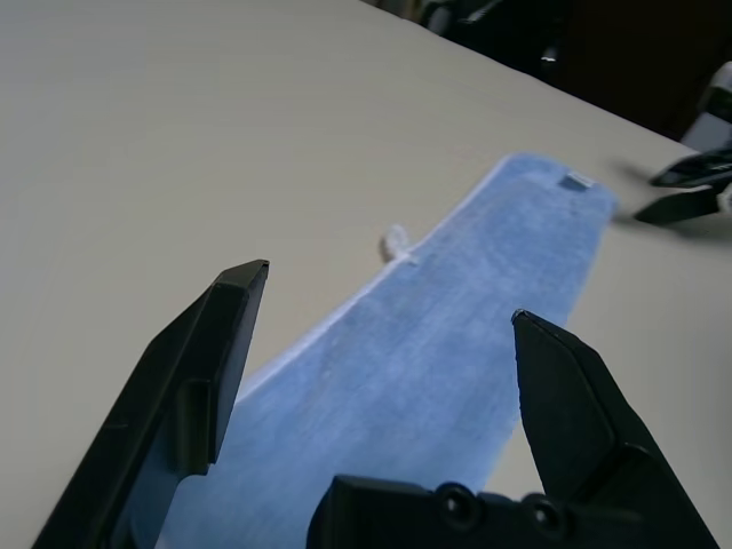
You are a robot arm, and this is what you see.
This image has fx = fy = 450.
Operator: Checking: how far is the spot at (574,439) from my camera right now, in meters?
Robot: 0.090 meters
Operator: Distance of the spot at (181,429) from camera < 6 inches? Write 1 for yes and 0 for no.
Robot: 1
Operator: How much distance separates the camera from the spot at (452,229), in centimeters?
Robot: 34.2 centimeters
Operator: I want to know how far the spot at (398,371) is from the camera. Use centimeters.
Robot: 24.6 centimeters
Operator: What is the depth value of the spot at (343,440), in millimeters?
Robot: 212 millimeters
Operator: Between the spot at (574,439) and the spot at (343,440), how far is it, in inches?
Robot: 5.5 inches
